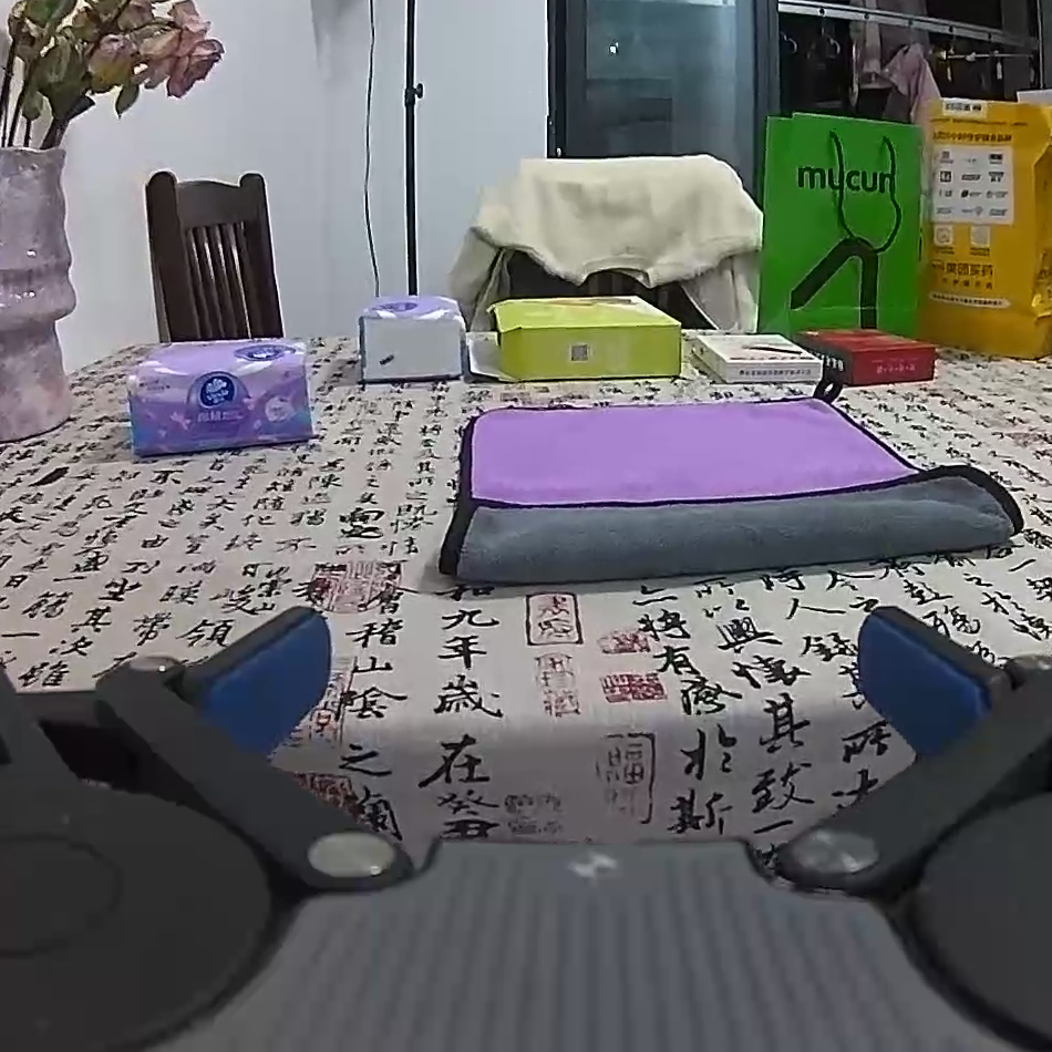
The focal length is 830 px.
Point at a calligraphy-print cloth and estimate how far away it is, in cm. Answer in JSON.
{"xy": [641, 709], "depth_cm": 27.5}
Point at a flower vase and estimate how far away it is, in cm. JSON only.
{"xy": [1, 204], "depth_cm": 51.4}
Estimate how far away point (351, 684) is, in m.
0.287
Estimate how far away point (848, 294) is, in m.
0.905
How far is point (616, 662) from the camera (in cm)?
30.5
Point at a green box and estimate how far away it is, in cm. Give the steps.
Position in the image: (548, 339)
Opposite edges: (498, 340), (681, 336)
Apparent size = √((681 − 498)² + (340 − 336)²) = 183 px
Actual size ≈ 17.0 cm
Depth = focal length × actual size ÷ apparent size = 830 × 17.0 ÷ 183 = 77.1 cm
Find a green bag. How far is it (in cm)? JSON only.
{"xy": [837, 179], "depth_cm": 86.7}
